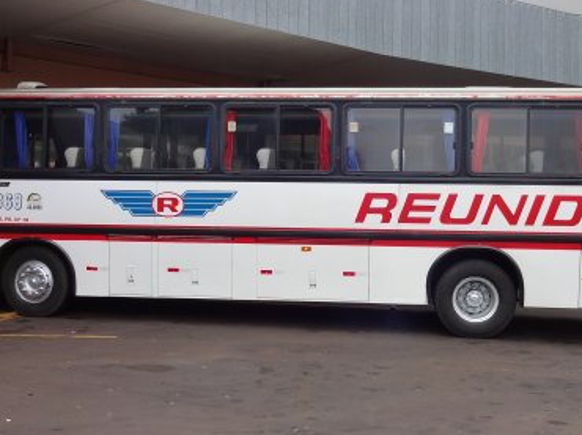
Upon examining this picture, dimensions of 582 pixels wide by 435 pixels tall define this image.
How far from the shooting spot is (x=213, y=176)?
9623 mm

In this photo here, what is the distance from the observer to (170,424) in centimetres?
547

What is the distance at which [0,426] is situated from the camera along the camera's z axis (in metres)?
5.42

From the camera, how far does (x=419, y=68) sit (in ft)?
51.8

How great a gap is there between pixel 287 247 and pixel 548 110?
353cm

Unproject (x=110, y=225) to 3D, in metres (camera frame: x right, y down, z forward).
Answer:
(-2.29, 0.10, 9.84)

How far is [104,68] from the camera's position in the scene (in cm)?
1611

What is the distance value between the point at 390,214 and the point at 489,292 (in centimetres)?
153

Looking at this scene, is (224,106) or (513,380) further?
(224,106)

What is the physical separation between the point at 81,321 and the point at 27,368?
2880 mm

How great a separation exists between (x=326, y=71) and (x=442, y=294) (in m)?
8.44

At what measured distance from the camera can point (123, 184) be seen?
9.82 meters

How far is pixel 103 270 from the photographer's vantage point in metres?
9.90

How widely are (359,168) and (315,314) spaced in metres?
2.61

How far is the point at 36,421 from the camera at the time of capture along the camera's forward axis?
5519 mm

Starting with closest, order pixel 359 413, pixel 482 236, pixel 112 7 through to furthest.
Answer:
pixel 359 413 < pixel 482 236 < pixel 112 7

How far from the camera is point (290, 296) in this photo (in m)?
9.43

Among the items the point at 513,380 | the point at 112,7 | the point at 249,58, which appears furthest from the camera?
the point at 249,58

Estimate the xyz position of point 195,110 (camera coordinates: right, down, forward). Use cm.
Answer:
(-120, -135, 972)

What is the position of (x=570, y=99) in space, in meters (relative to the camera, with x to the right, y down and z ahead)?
(3.29, -1.39, 8.84)

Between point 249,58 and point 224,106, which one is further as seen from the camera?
point 249,58

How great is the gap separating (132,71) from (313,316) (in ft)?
26.9

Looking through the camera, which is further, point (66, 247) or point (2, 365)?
point (66, 247)
